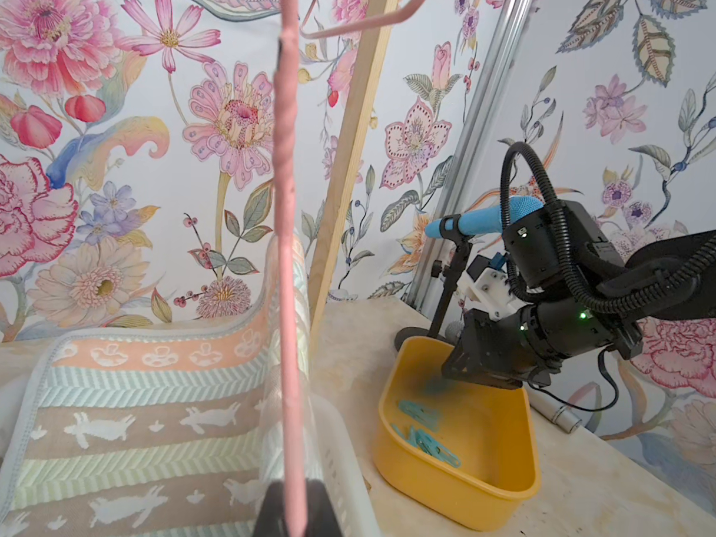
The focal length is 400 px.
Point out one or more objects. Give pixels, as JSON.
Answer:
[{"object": "pink hanger", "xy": [287, 244]}]

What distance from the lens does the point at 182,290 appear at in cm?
55.5

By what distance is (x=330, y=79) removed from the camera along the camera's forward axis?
592 millimetres

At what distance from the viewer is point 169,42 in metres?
0.432

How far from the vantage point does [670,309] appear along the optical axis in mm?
316

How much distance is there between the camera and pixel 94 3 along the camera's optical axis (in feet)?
1.225

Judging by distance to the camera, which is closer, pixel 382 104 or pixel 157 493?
pixel 157 493

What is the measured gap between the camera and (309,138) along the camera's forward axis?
0.607 metres

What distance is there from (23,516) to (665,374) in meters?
0.778

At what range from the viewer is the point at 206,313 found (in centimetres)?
59.7

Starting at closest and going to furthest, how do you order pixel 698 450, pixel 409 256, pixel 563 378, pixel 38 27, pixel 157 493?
pixel 157 493 → pixel 38 27 → pixel 698 450 → pixel 563 378 → pixel 409 256

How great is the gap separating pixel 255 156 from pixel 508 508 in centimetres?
48.9

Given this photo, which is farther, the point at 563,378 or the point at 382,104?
the point at 563,378

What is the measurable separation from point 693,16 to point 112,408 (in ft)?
2.719

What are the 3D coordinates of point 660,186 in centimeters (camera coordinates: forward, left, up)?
(65.0, -42.7, 10.8)

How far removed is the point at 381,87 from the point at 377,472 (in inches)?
20.99

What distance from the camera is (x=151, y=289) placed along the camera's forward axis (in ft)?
1.711

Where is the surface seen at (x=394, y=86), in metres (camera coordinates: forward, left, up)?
(0.677, -0.053, 0.279)
